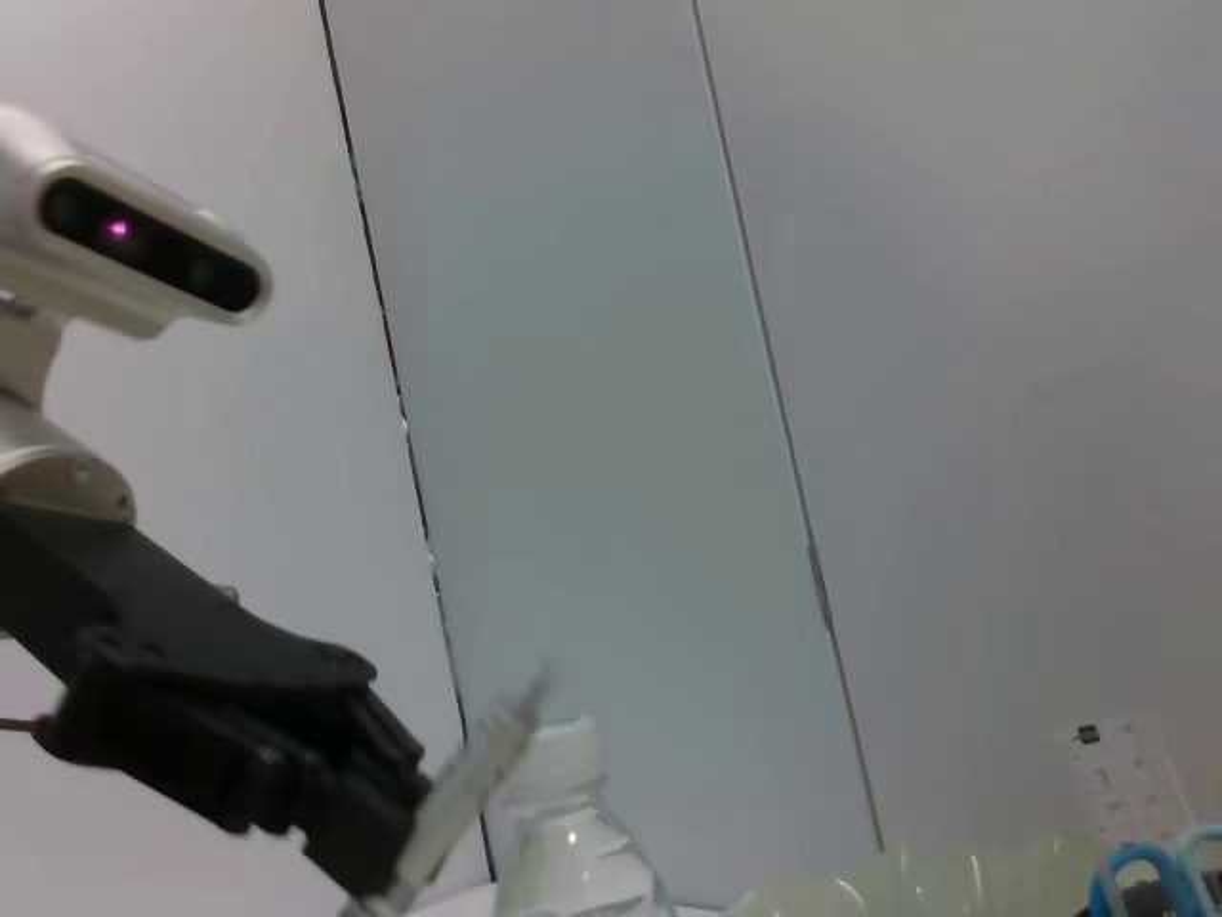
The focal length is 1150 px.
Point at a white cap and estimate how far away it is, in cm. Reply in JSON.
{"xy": [562, 759], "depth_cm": 33.7}
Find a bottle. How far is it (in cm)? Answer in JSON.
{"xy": [575, 858], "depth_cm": 33.5}
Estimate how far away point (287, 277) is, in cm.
89.9
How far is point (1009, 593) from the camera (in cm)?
54.5
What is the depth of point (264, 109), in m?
0.913
